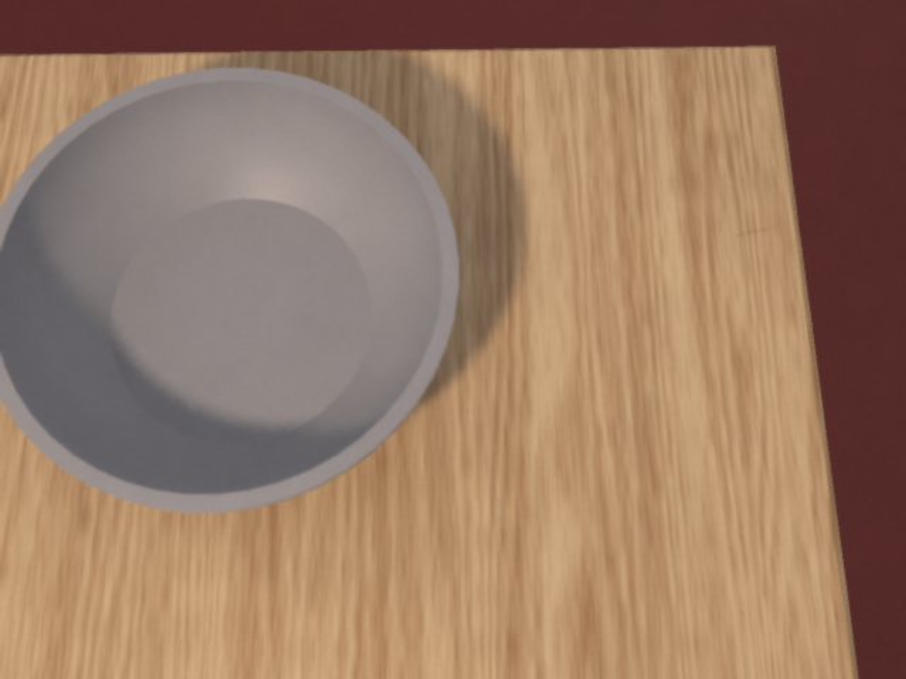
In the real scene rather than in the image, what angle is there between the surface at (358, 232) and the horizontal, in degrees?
39

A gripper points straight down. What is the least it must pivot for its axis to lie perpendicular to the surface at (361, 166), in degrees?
57

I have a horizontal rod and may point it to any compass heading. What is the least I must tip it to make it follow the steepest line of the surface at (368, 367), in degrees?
38

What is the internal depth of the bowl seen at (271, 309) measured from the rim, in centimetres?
2.7

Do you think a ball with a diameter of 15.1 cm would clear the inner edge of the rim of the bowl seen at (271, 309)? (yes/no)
no

